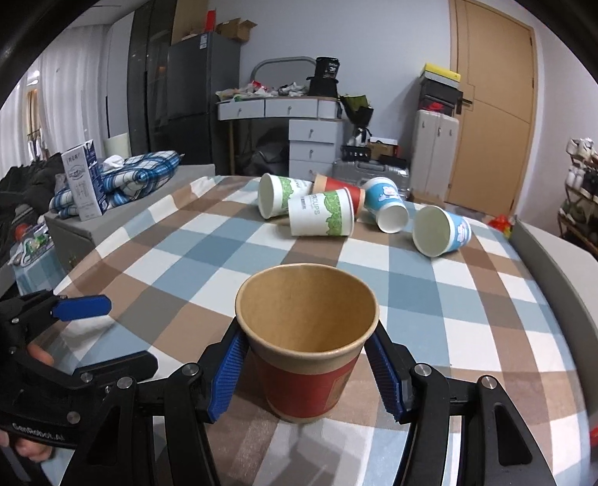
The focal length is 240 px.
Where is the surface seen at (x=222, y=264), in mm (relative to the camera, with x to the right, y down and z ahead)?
(-92, 25, 277)

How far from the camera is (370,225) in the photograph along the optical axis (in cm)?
37.9

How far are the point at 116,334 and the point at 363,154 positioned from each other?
1.42 metres

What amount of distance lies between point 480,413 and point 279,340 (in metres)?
0.12

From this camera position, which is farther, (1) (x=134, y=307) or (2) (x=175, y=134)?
(2) (x=175, y=134)

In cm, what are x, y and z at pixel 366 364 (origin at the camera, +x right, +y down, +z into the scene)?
(5.4, 9.6, 16.7)

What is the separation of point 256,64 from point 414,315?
2.39 metres

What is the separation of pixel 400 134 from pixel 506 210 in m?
1.26

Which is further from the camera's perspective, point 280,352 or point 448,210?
point 448,210

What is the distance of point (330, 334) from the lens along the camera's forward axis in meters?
0.14

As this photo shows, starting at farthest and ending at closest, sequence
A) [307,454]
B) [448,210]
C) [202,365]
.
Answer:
[448,210] → [307,454] → [202,365]

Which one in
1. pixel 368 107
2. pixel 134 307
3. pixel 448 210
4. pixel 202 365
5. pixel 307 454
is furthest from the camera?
pixel 448 210

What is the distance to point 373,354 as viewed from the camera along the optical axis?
0.302ft

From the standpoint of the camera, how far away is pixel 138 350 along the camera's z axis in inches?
6.35

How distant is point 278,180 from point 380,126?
1.82 meters

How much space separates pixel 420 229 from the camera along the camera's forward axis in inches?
12.40

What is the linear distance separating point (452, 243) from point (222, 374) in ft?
1.04

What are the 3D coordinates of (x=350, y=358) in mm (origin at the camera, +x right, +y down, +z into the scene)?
(22, 49, 91)

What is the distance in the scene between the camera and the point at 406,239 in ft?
1.14

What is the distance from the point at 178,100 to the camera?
164.3 cm

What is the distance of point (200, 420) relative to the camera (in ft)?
0.18

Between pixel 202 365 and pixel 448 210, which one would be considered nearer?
pixel 202 365

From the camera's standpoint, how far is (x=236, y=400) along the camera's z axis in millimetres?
138
